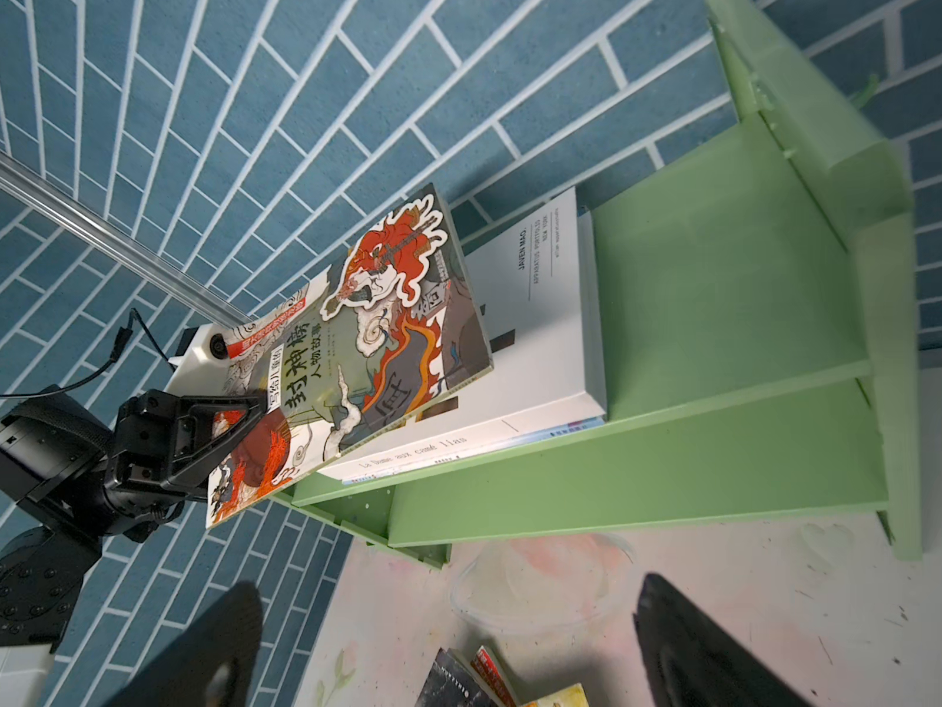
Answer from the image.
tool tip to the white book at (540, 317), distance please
I estimate 0.20 m.
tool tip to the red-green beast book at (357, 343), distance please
I estimate 0.18 m.
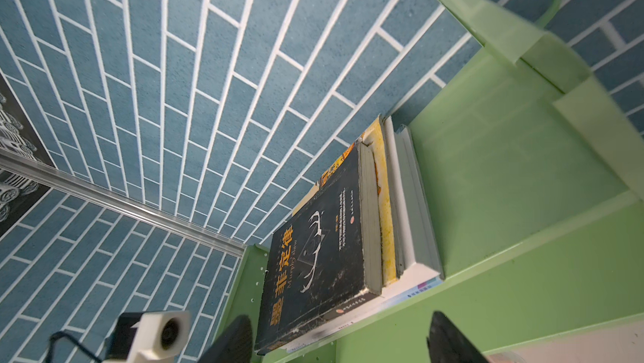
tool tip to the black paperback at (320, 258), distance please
I estimate 0.14 m.
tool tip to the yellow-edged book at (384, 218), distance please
I estimate 0.13 m.
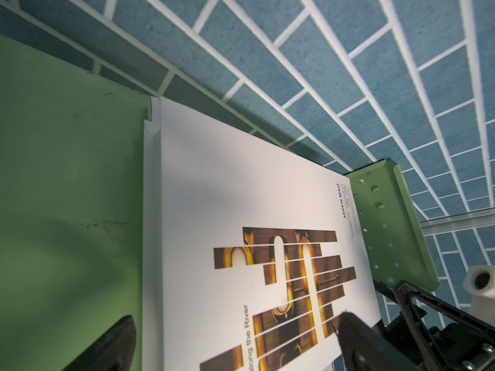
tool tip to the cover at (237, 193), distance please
I estimate 0.08 m.
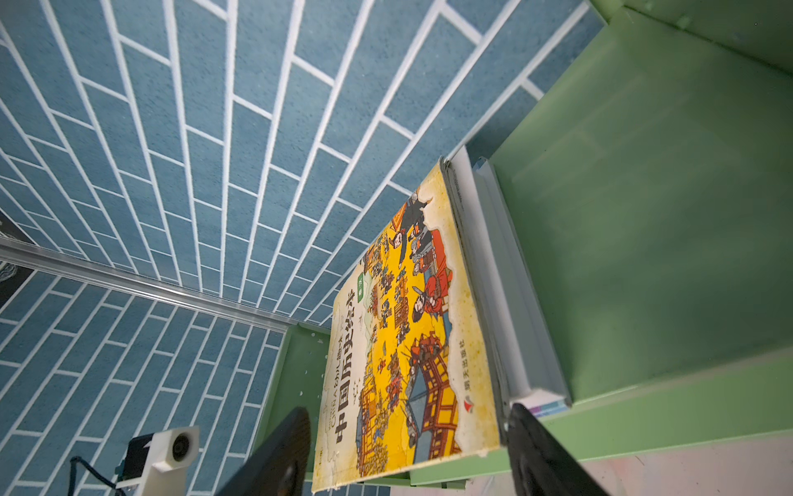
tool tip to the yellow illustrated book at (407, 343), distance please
I estimate 0.10 m.
